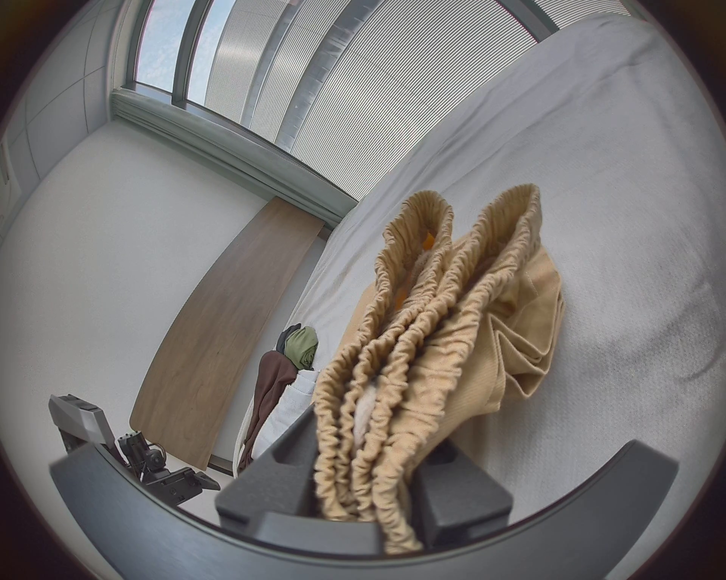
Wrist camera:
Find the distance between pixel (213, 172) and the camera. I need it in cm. 104.1
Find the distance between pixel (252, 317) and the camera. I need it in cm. 86.1
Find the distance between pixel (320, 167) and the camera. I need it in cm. 106.9
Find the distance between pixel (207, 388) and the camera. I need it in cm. 64.2
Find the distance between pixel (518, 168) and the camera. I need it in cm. 16.0
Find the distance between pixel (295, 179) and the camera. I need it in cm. 103.6
